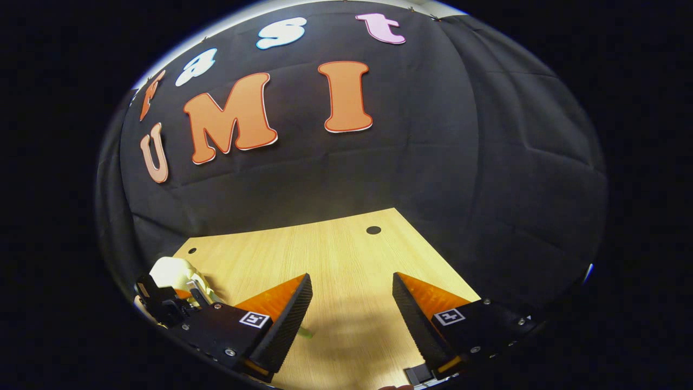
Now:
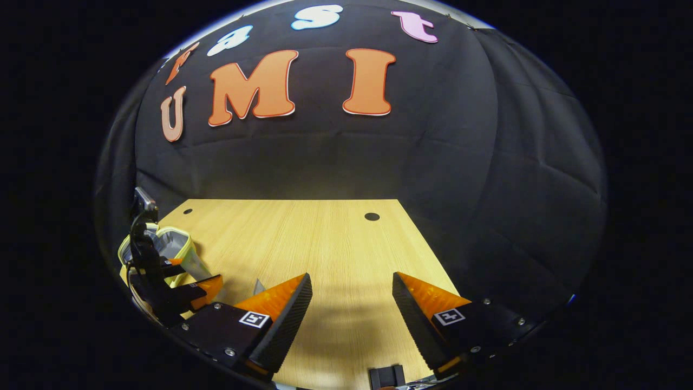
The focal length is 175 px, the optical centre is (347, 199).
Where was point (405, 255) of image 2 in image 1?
[415, 262]
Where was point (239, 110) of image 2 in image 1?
[221, 144]
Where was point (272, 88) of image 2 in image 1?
[250, 117]
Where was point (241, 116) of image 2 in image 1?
[225, 150]
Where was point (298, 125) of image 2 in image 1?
[284, 152]
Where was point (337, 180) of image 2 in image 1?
[332, 199]
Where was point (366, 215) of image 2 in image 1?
[367, 230]
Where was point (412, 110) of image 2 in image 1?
[393, 119]
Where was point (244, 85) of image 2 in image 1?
[221, 117]
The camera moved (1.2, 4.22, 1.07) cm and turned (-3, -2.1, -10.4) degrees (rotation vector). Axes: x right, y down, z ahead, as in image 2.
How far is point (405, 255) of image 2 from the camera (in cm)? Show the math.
Match in image 1: (415, 262)
Lens distortion: too large to triangulate
Depth ≈ 43.9 cm
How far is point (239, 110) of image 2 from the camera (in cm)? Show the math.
Match in image 1: (221, 144)
Lens distortion: too large to triangulate
Depth ≈ 46.6 cm
